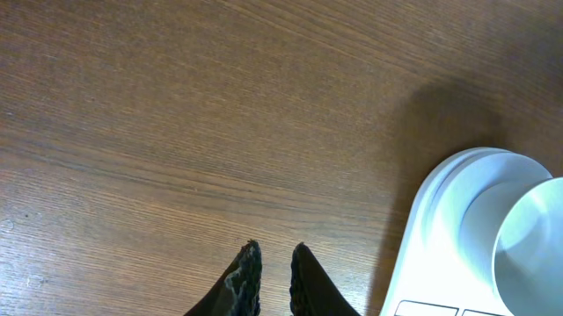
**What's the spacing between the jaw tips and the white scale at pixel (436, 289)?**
250 mm.

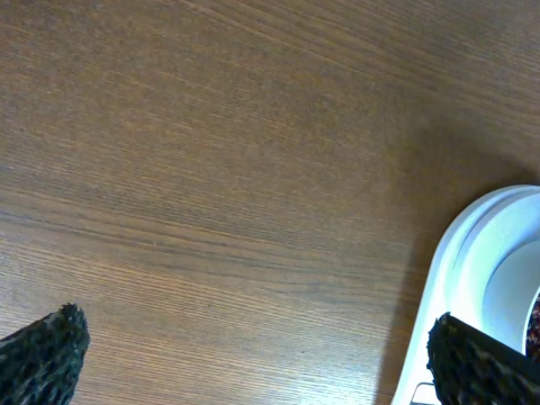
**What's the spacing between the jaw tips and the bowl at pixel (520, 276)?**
213 mm.

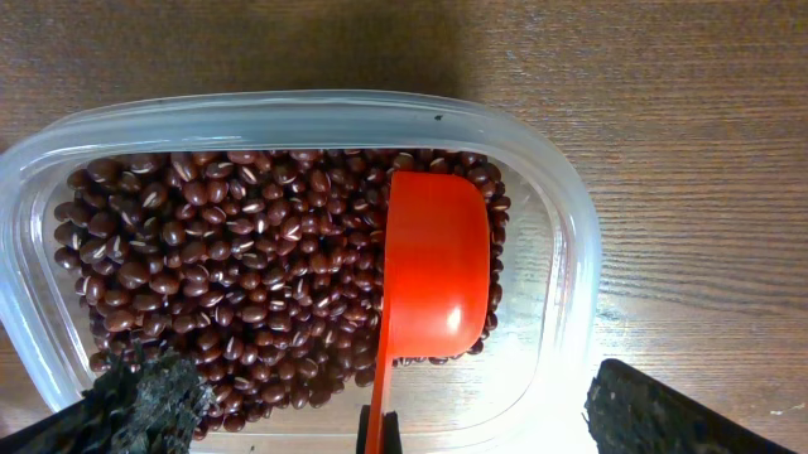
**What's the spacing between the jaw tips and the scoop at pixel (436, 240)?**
35 mm.

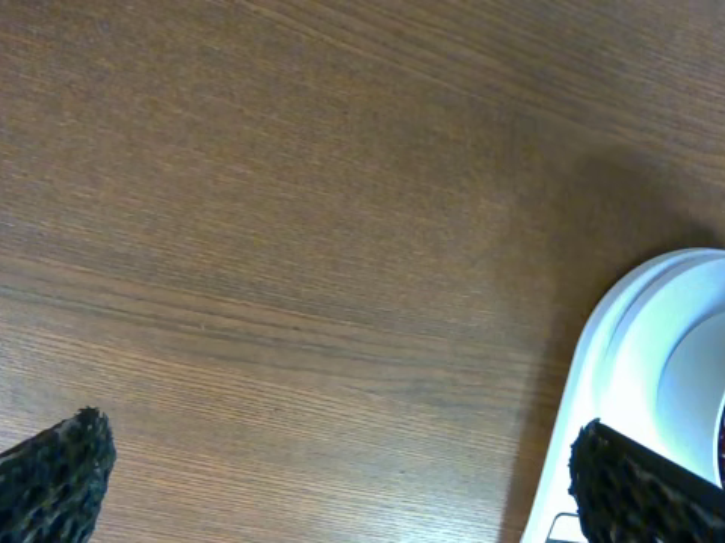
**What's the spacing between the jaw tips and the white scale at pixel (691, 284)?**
238 mm.

